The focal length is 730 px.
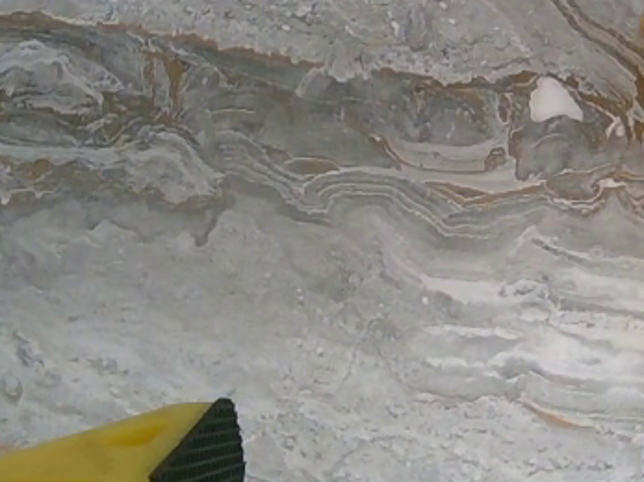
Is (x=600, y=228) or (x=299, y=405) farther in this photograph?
(x=600, y=228)

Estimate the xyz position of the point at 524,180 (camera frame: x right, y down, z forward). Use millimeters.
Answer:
(72, -21, 252)

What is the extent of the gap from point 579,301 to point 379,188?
81 mm

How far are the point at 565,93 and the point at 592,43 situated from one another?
0.026 metres

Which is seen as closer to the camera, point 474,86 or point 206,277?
point 206,277

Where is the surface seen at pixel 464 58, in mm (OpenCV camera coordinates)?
(52, -66, 257)

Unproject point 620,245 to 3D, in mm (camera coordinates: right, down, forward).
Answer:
(109, 2, 254)

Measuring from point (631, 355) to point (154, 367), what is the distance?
0.518 feet

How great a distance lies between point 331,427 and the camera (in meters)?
0.229

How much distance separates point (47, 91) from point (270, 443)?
4.94 inches

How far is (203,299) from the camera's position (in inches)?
9.02

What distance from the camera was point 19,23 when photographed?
0.234 meters

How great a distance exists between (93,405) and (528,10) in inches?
7.83

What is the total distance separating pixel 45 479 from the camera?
3.03 inches

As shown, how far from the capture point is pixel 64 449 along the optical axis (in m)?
0.082

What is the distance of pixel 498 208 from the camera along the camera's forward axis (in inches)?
9.81

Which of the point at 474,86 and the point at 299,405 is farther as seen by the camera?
the point at 474,86

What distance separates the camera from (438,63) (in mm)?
254

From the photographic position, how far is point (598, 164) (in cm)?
25.8

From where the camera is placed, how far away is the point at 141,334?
225 mm

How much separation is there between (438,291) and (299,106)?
7.7 cm
